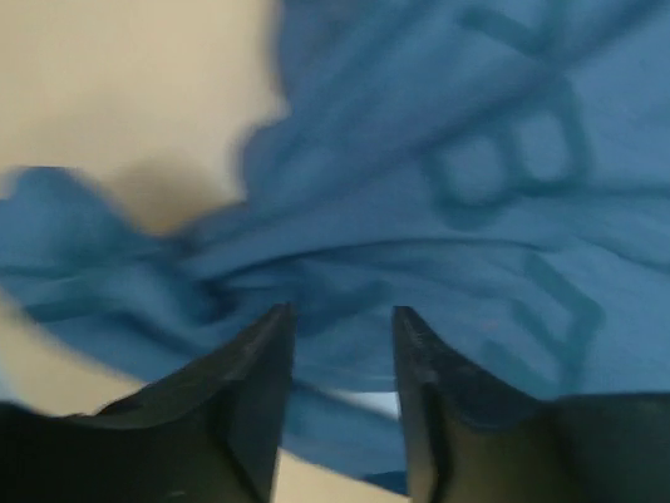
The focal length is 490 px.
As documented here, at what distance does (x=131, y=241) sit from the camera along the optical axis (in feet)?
0.715

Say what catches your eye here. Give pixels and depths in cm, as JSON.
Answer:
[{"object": "bunched blue cloth", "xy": [521, 139], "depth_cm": 18.8}]

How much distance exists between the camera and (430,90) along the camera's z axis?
0.628 feet

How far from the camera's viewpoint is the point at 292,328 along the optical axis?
152mm

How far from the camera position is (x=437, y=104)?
19.2cm

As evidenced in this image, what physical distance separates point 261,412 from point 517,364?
14.6cm

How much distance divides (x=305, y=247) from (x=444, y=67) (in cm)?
9.0

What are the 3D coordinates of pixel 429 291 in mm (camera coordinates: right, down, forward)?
(41, 17, 212)

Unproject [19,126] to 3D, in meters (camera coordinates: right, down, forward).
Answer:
(-0.172, -0.069, 0.277)

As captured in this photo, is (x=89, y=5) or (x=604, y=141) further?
(x=89, y=5)

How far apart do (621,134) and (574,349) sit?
92 millimetres

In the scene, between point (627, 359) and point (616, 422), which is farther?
point (627, 359)

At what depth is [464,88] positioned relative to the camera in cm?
18.9

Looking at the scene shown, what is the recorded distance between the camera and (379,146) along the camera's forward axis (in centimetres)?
19.8

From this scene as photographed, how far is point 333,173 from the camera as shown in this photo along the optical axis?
0.203 m

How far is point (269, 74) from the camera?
263mm

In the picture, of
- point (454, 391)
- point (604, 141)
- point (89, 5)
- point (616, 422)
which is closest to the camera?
point (616, 422)

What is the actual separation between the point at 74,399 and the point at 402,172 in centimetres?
24.7
